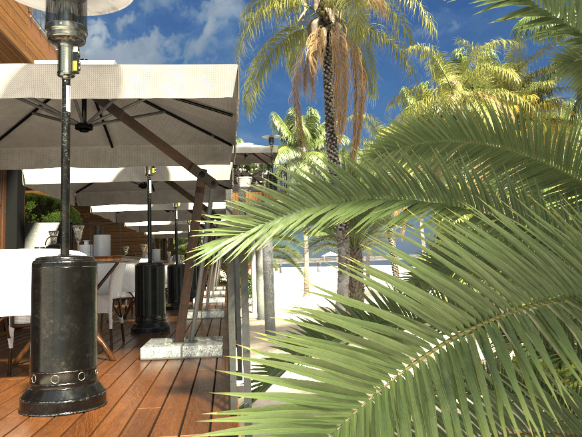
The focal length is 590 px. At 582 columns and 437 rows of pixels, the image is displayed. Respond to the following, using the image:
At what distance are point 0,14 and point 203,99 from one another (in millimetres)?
2537

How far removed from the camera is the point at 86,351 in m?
2.83

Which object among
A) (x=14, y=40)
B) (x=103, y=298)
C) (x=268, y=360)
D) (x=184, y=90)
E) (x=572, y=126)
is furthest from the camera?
(x=14, y=40)

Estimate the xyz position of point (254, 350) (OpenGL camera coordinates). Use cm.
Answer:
(-6, -23, -104)

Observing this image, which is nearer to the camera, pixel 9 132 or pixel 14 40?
pixel 9 132

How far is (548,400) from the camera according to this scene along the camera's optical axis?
6.74 ft

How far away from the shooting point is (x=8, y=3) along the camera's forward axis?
267 inches

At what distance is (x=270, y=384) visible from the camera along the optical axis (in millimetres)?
3153

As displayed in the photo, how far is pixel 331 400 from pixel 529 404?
1.24m

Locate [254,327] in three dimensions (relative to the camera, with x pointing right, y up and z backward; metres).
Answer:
(-1.46, -4.30, -23.50)

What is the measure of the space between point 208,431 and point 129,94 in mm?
2039

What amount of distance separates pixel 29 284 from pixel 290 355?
2778 mm

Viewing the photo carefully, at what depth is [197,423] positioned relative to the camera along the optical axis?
249cm

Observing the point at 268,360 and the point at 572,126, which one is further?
the point at 572,126

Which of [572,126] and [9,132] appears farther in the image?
[9,132]

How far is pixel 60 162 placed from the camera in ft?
18.8

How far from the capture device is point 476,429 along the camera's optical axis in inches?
74.8

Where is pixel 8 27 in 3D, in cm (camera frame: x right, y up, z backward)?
(-281, 190, -577)

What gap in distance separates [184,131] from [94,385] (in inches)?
127

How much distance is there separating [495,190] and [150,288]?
30.2ft

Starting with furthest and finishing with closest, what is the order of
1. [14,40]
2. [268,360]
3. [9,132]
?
[14,40] → [9,132] → [268,360]

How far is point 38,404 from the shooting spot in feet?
8.83

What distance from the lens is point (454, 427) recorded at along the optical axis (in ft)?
3.36
